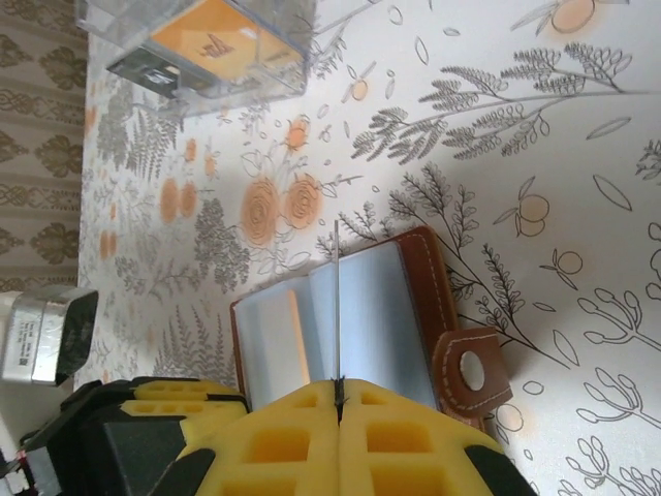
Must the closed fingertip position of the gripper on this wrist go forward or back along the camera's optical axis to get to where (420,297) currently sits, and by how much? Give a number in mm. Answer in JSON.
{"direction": "forward", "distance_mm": 52}

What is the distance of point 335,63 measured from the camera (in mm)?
200

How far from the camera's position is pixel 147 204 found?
0.395 meters

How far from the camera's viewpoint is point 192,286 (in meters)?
0.314

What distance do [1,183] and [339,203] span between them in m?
0.645

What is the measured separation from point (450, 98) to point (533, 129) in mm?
36

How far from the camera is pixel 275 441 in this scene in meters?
0.072

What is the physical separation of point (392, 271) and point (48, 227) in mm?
684

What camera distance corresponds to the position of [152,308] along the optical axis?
14.87 inches

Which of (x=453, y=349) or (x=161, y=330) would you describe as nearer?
(x=453, y=349)

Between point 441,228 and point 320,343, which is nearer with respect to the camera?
point 441,228

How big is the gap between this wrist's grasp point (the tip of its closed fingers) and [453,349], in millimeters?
37

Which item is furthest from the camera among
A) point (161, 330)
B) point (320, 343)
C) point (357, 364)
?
point (161, 330)

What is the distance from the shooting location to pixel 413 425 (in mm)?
71

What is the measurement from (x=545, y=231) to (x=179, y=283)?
11.25 inches

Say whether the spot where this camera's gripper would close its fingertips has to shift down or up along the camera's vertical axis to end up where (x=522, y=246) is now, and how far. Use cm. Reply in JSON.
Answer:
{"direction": "up", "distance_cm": 3.6}

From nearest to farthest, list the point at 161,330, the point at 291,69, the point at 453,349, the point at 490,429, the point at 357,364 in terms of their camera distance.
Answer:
the point at 453,349, the point at 490,429, the point at 357,364, the point at 291,69, the point at 161,330

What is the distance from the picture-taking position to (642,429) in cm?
10.7

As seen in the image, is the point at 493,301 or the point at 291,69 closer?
the point at 493,301

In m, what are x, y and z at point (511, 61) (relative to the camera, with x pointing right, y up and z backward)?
(0.061, 0.063, -0.136)

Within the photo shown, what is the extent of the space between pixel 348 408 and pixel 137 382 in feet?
0.664

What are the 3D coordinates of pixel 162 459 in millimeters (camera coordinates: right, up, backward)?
(-81, -101, -190)

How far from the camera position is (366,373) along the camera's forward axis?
15.8 cm

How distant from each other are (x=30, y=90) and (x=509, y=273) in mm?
755

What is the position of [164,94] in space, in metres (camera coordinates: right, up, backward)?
(-0.142, 0.129, -0.336)

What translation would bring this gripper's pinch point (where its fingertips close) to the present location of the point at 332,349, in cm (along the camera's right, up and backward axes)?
(-0.2, -0.9, -8.2)

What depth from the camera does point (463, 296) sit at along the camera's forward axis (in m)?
0.147
